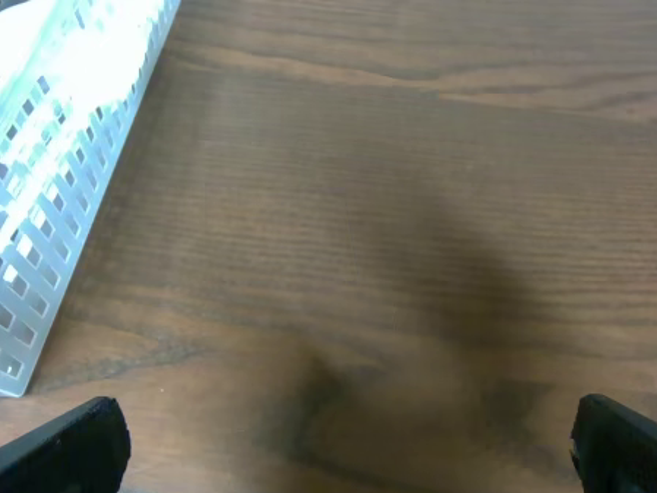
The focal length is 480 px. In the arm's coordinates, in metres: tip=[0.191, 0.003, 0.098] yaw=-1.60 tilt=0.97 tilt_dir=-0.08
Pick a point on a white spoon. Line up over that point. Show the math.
White spoon: at (9, 34)
Spot straight below the gripper: (322, 488)
Gap right in the image ~ -0.192 m
Gap up in the image ~ 0.237 m
Image right, in the arm's axes = (cos(yaw), sin(yaw)) = (cos(-1.60), sin(-1.60)) = (-0.029, -1.000)
Image up, in the arm's axes = (-sin(yaw), cos(yaw)) = (1.000, -0.029)
Move = gap right * image right + gap up * image up = -0.192 * (-0.029, -1.000) + 0.237 * (1.000, -0.029) = (0.243, 0.185) m
New position = tip + move = (0.191, 0.003) + (0.243, 0.185) = (0.434, 0.188) m
Distance to move = sqrt(0.243**2 + 0.185**2) = 0.305 m
Lined up before moving (within 0.02 m)? 0.305 >= 0.02, so no
